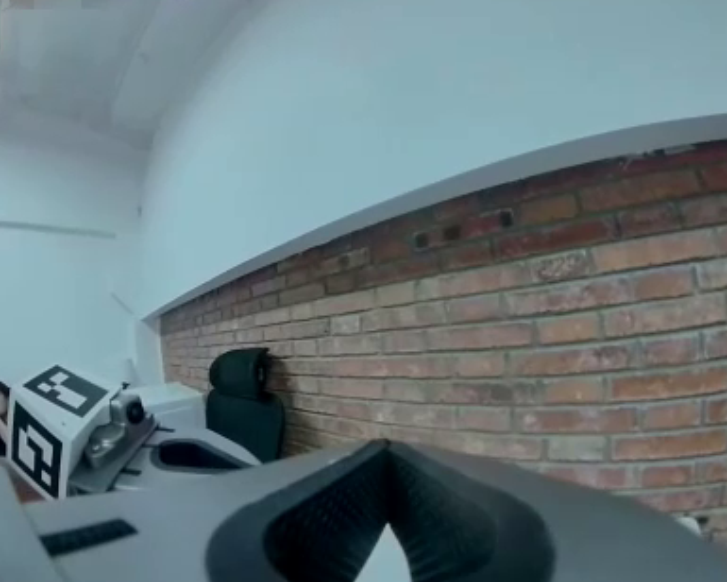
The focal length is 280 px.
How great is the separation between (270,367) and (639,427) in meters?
1.060

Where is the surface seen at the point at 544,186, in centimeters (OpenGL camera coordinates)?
(33.6, 20.4, -46.0)

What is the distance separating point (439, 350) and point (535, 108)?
1.612ft

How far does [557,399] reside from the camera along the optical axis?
0.427 metres

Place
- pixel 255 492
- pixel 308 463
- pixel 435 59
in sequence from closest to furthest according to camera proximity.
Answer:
pixel 255 492, pixel 308 463, pixel 435 59

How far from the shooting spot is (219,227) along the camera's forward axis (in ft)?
3.449

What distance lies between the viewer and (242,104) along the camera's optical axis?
1.044 metres

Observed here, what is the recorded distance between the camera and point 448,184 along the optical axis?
483mm

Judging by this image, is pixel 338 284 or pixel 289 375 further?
pixel 289 375

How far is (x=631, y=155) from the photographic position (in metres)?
0.353

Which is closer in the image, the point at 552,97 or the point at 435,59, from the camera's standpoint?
the point at 552,97

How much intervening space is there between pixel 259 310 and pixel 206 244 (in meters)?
0.377

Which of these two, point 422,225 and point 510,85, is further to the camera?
point 422,225

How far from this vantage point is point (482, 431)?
0.514 meters

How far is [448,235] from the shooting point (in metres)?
0.588

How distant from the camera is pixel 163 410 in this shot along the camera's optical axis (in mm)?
1024

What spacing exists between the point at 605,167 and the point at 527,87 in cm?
20.0

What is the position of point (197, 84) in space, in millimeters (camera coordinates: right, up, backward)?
(-1180, 1419, -1645)

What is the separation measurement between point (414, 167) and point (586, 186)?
0.320 m

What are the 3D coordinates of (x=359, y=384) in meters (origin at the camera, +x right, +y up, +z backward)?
(-0.013, -0.245, -0.731)

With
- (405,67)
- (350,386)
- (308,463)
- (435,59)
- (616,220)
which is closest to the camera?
(308,463)

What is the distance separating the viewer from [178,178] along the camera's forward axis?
5.128ft

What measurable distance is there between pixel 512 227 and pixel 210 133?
144.1 centimetres
